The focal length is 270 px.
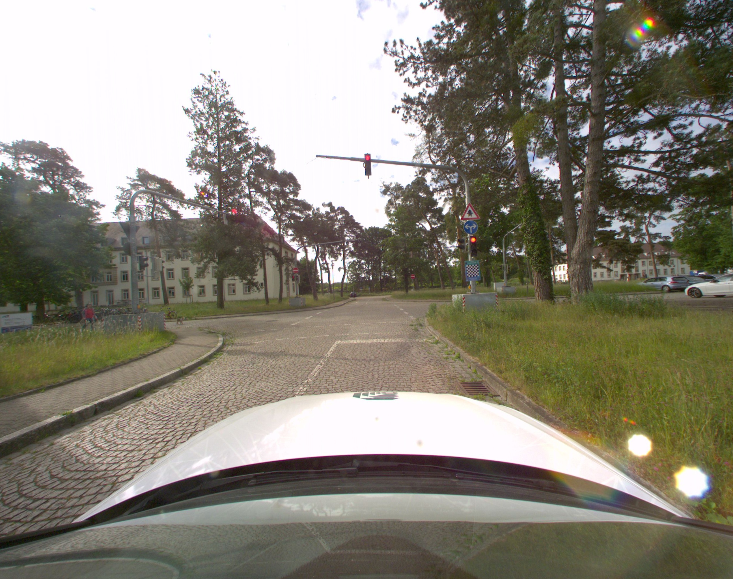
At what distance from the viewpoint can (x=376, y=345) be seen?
7.53 metres

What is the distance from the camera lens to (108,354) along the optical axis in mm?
6940

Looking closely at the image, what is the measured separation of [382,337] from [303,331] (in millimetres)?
3945

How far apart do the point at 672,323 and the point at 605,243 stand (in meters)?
35.6

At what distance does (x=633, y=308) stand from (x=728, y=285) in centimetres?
1540

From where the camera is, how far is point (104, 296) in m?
52.6

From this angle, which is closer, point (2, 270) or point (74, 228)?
point (2, 270)

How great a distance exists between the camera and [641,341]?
469 cm

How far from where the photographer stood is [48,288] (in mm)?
23641

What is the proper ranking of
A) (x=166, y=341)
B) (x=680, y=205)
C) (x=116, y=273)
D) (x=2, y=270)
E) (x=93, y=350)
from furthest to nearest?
(x=116, y=273)
(x=2, y=270)
(x=680, y=205)
(x=166, y=341)
(x=93, y=350)

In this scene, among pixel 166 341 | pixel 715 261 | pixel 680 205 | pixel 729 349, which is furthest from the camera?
pixel 715 261

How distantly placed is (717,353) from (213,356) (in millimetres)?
10132

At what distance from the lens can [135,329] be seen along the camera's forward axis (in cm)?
875

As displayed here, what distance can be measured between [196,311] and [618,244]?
43.6 m

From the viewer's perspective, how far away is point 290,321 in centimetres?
1590

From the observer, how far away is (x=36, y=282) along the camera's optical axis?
23663 mm

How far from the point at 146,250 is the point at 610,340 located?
67679 mm

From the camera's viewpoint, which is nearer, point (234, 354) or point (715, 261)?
point (234, 354)

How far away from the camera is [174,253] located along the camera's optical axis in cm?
4376

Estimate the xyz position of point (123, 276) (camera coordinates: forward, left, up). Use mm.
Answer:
(54194, 49105, 2119)

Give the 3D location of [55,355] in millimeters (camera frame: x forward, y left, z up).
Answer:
(5862, 6771, -1428)

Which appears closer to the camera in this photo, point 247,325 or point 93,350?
point 93,350

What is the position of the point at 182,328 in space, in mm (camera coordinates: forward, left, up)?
(15358, 10611, -2238)
